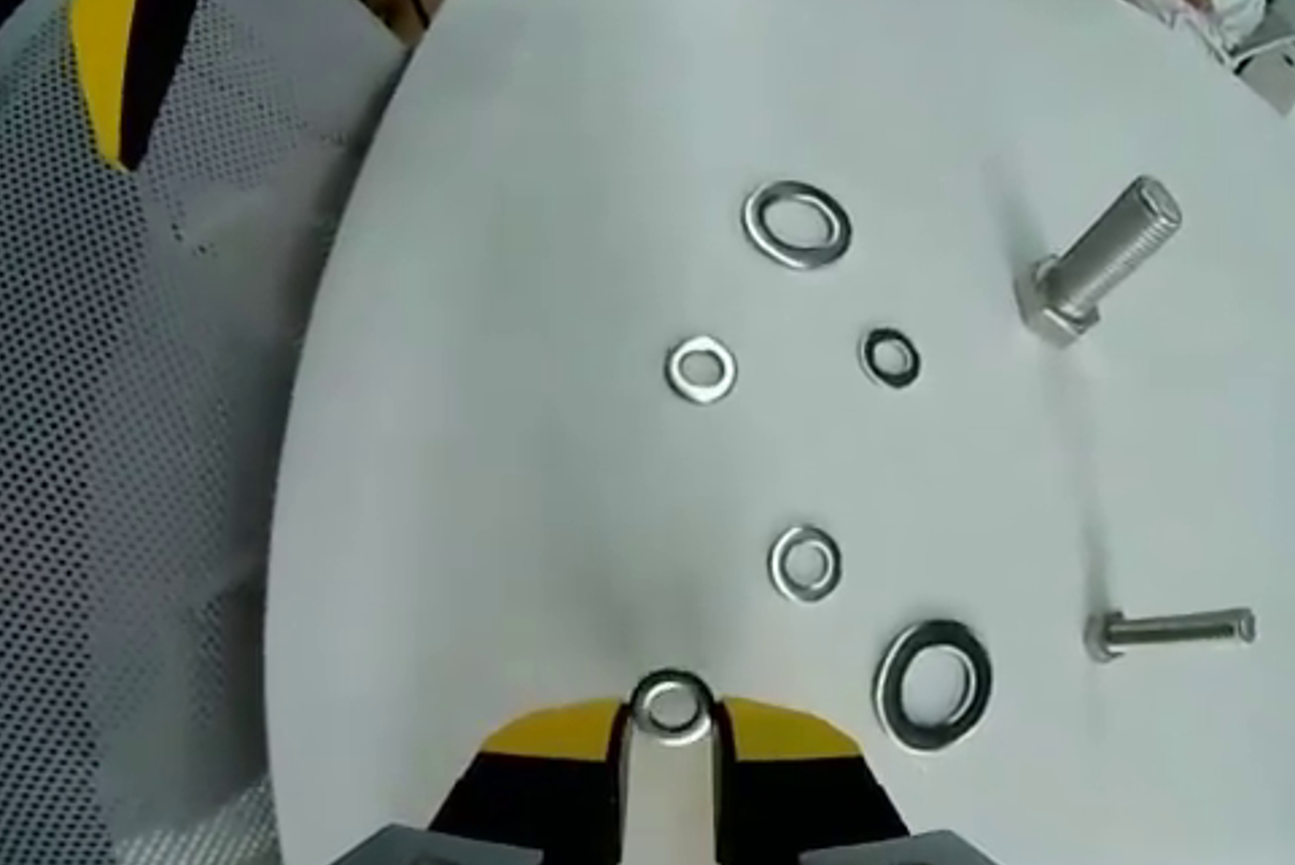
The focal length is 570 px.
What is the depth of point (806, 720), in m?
0.092
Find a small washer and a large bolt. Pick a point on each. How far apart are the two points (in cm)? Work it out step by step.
Small washer: at (803, 534), depth ~ 14.0 cm
Large bolt: at (1062, 292), depth ~ 14.2 cm
Difference across the image ~ 11.7 cm
Depth difference = 14.2 - 14.0 = 0.2 cm
Distance = sqrt(difference across the image**2 + depth difference**2) = sqrt(11.7**2 + 0.2**2) = 11.7 cm
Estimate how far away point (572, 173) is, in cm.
17.4
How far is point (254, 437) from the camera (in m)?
0.166
